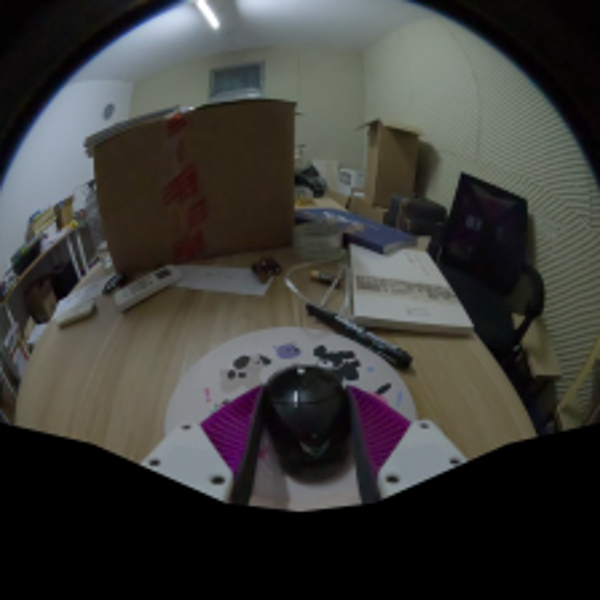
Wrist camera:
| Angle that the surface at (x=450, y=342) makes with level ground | 0° |
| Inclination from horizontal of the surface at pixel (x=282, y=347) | 0° |
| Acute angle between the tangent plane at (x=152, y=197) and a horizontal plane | 88° |
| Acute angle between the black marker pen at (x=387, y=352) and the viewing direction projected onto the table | 46° |
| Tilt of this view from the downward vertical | 55° |
